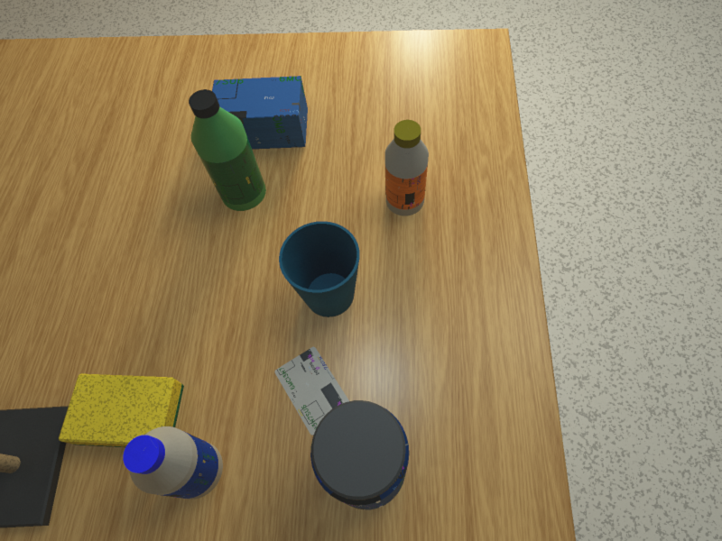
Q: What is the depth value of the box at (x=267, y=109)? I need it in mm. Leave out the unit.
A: 679
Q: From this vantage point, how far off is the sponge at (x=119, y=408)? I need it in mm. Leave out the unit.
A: 538
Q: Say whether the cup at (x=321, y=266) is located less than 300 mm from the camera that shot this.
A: No.
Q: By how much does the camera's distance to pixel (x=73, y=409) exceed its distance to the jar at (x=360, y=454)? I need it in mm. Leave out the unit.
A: 147
